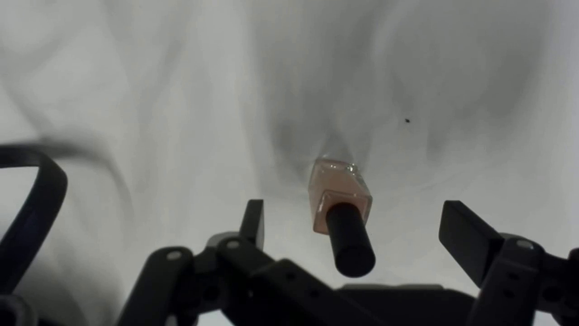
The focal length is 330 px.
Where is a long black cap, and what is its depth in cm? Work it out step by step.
Pixel: (351, 242)
Edges: (331, 244), (367, 236)
Span in the image = sqrt((367 - 331)^2 + (244 - 236)^2) = 37 px
Actual span: about 1.6 cm
Distance from the camera = focal length * actual span / span in the image = 330 * 1.6 / 37 = 14.3 cm
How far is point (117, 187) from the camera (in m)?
0.214
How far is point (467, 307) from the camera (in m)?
0.088
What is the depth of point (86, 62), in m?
0.183
